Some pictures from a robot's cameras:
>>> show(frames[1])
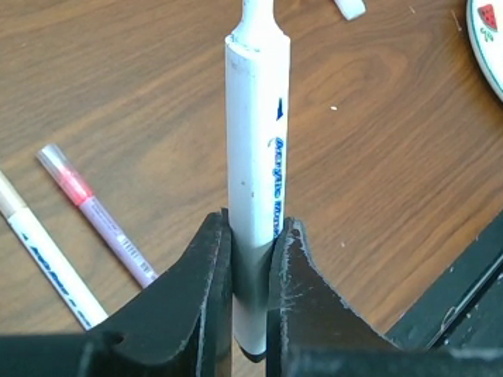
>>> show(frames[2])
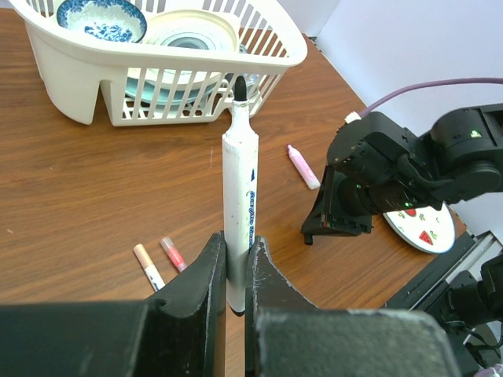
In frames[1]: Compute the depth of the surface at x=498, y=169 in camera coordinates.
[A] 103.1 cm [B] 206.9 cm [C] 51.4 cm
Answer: [C] 51.4 cm
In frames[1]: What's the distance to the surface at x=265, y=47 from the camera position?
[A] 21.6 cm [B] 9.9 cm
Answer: [B] 9.9 cm
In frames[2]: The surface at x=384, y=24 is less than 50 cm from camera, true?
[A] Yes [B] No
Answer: [B] No
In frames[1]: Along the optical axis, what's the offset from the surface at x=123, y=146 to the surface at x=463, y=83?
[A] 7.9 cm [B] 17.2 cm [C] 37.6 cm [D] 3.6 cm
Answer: [B] 17.2 cm
